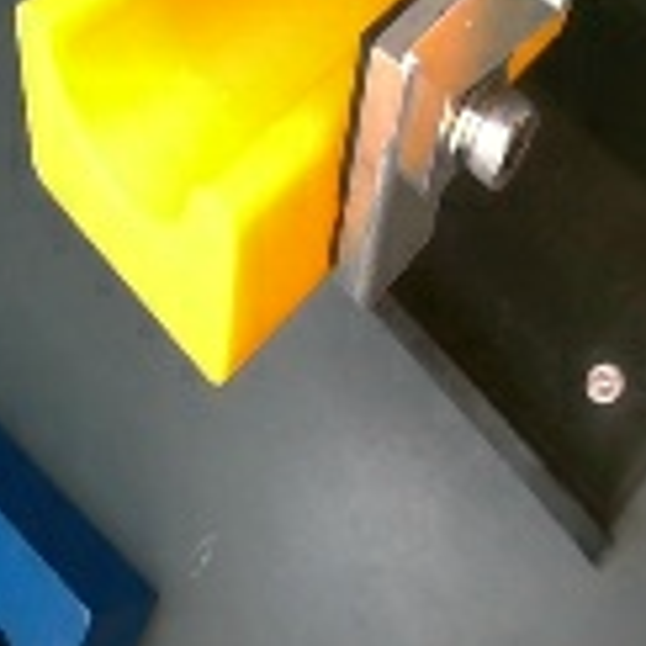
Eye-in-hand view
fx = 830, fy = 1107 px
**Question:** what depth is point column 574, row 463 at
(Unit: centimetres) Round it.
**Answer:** 28 cm

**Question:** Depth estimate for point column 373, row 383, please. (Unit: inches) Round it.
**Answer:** 12 in

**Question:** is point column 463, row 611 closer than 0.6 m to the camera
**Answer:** yes

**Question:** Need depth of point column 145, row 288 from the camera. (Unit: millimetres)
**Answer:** 131 mm

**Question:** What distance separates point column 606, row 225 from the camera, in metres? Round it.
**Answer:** 0.28 m

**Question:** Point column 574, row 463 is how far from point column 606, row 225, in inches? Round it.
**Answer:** 2 in

